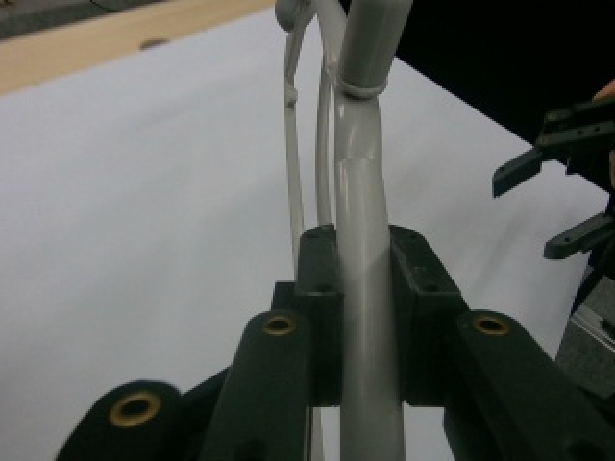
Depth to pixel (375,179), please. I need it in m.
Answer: ~0.115 m
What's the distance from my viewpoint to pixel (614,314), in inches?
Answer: ~48.6 in
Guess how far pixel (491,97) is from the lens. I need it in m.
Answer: ~0.857 m
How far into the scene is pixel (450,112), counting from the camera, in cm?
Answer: ~52.1 cm
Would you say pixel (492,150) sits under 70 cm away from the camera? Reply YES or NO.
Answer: YES
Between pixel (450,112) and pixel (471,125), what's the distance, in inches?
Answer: ~1.2 in
